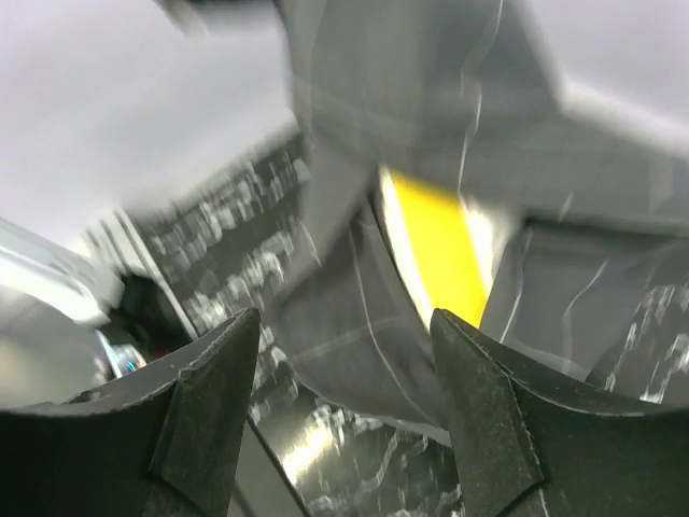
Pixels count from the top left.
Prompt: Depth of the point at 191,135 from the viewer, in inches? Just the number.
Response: 30.9

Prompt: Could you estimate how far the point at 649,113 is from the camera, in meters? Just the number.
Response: 0.637

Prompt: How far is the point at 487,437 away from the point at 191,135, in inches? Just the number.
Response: 31.7

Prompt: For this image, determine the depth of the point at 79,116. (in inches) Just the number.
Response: 25.7

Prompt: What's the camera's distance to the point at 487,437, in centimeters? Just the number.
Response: 10.6

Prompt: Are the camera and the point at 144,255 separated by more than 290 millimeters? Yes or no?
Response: Yes.

